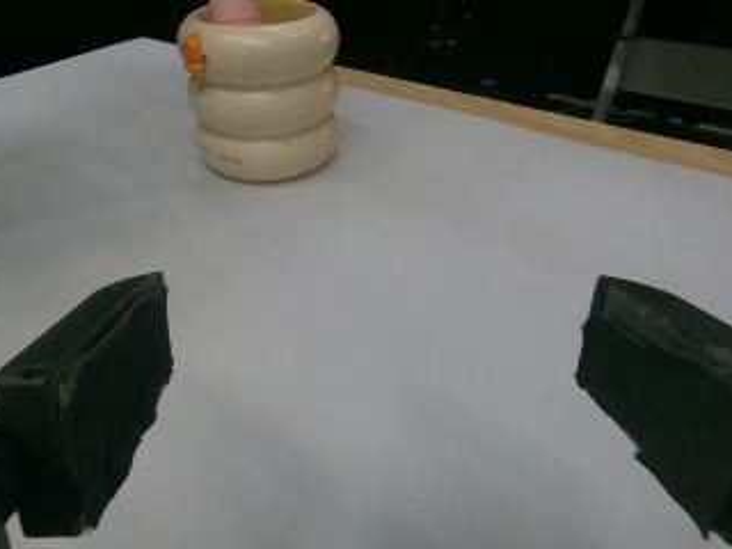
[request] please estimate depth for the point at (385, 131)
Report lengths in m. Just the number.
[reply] 0.404
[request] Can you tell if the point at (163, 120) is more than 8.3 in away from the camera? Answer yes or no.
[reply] Yes
